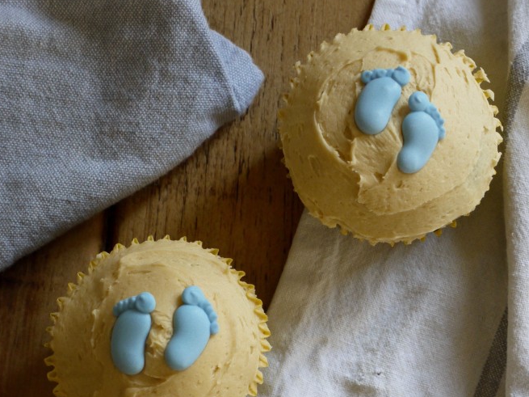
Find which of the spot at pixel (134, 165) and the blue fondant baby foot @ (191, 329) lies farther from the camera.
The spot at pixel (134, 165) is the farther one.
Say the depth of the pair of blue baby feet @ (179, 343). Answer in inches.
Close to 16.3 inches.
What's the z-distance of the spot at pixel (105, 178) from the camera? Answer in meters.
0.477 meters.
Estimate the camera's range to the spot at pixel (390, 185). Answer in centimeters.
Depth: 43.3 centimeters.
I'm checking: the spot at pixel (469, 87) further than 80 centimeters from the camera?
No.
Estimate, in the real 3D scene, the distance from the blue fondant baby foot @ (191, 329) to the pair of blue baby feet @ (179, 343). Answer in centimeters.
I get 0.5 centimeters.
